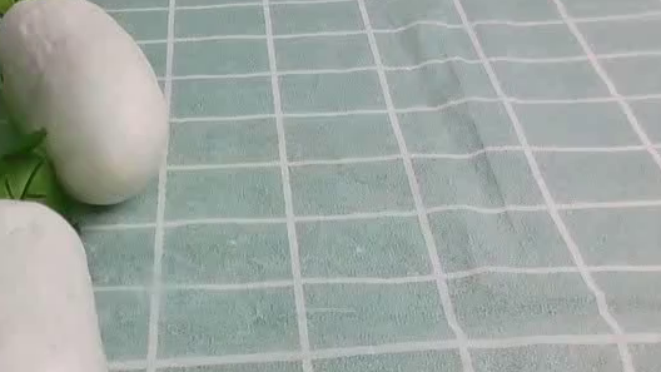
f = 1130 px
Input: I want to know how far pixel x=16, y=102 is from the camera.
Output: 425 mm
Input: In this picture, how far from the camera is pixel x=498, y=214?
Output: 421 mm
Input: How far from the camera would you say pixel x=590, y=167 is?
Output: 450 mm
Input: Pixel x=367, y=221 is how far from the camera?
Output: 416 mm
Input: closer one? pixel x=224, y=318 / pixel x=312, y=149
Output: Pixel x=224, y=318
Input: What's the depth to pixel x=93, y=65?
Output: 406 mm
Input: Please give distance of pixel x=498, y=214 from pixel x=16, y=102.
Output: 185 mm
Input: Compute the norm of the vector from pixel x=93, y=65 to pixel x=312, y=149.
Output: 100 mm
